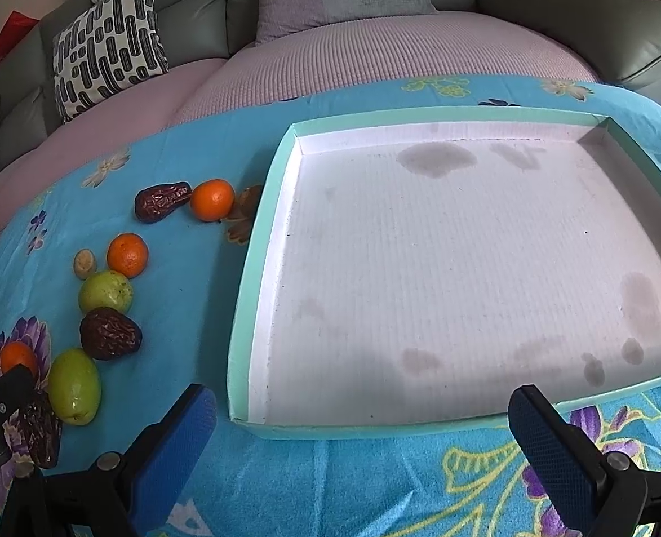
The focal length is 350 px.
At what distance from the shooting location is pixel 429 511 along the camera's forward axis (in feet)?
0.369

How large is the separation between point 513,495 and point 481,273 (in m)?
0.118

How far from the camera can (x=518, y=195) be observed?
21.1 centimetres

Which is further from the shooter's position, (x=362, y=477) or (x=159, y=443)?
(x=362, y=477)

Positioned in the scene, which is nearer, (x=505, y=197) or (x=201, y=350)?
(x=201, y=350)

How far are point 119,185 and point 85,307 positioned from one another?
204 millimetres

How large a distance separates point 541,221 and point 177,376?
0.243 m

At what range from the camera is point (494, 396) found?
0.138 m

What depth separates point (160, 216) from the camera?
0.915ft

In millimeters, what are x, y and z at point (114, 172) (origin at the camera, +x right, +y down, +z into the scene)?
(-283, -127, 375)

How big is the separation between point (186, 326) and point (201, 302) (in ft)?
0.061

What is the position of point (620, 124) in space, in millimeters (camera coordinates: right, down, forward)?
(313, -167, 256)

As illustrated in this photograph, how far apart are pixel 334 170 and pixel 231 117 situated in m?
0.203

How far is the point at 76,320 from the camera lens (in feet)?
0.744

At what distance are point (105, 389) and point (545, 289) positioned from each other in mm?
274

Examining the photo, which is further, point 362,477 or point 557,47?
point 557,47

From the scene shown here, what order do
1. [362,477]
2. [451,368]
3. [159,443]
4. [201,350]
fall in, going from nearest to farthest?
[159,443], [362,477], [451,368], [201,350]

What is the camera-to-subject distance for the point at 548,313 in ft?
0.510

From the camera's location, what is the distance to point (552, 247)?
0.179 metres

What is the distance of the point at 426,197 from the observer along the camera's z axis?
8.85 inches

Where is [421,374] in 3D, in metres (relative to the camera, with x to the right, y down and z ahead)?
(0.042, 0.050, 0.153)

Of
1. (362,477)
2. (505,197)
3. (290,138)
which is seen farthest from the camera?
(290,138)

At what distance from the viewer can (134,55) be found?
2.212ft
